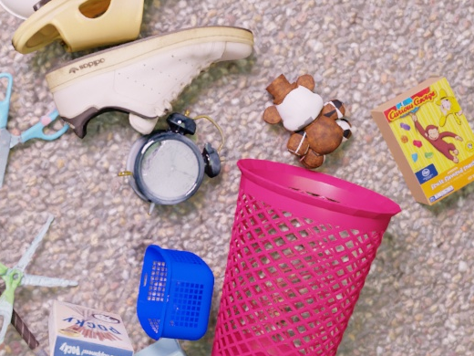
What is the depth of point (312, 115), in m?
0.954
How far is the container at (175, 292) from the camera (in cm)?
93.6
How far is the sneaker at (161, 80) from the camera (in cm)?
94.5
